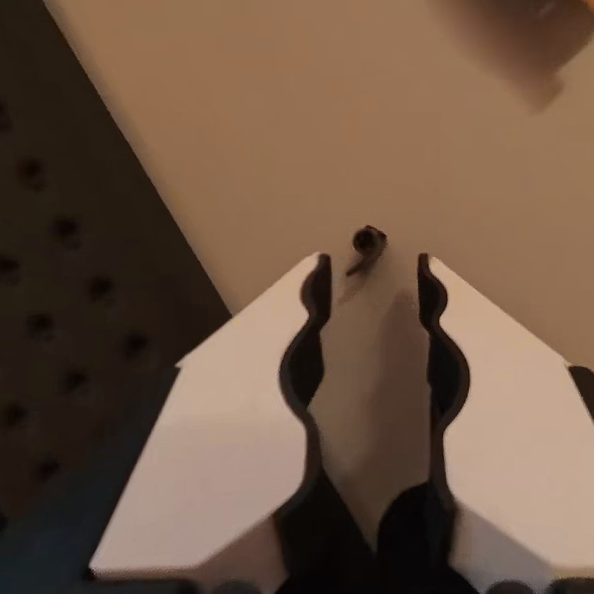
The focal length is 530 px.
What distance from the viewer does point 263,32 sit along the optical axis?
17.8 centimetres

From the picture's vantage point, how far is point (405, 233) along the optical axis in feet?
0.56

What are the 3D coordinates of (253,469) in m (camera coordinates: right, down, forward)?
(-0.005, 0.025, 0.076)

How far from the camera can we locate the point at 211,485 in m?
0.07

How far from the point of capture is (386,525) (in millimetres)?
185

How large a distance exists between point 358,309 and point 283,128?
6.5cm

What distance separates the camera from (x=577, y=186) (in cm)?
15.4

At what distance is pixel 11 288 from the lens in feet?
0.61

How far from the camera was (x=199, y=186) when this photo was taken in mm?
191

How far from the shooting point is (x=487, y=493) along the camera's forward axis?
6.7cm

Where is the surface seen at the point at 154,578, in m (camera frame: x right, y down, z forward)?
(-0.016, 0.034, 0.065)

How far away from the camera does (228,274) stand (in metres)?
0.19

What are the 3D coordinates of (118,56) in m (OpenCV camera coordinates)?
(-0.058, -0.080, 0.193)
